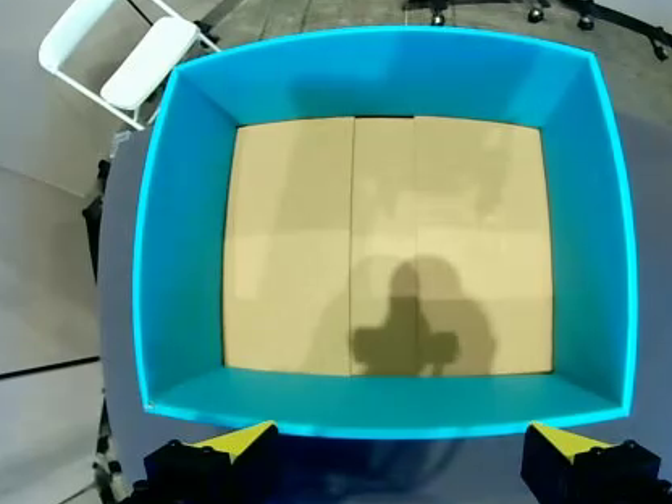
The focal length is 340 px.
I'd like the distance from the camera to the point at (160, 440). In m, please. Answer: around 0.369 meters
How far is the point at (256, 401) from where the picture was taken? In m, please. Answer: around 0.242 meters
Quick check: how far is the point at (606, 139) from the point at (267, 438)? In m, please. Answer: around 0.284 meters
